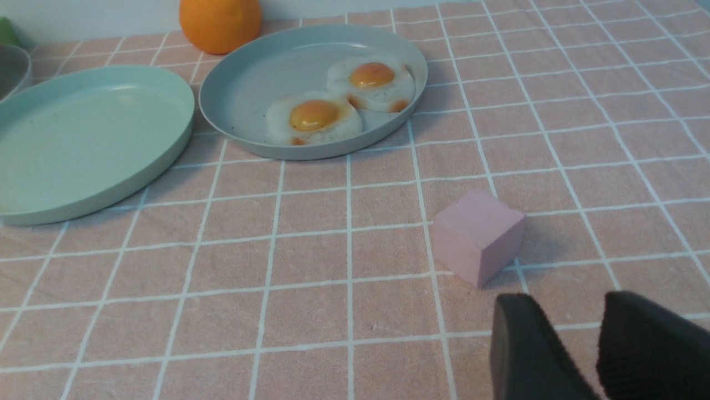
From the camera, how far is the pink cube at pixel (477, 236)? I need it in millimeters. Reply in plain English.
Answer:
From the lens, the pink cube at pixel (477, 236) is about 252mm away.
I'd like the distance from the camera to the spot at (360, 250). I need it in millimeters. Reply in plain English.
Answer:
In this image, the depth of the spot at (360, 250) is roughly 299mm.
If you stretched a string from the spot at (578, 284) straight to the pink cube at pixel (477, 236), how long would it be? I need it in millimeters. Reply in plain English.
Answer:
Going straight from the spot at (578, 284) to the pink cube at pixel (477, 236) covers 65mm.
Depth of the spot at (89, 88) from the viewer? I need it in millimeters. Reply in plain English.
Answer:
Along the camera's viewing axis, the spot at (89, 88) is 461mm out.
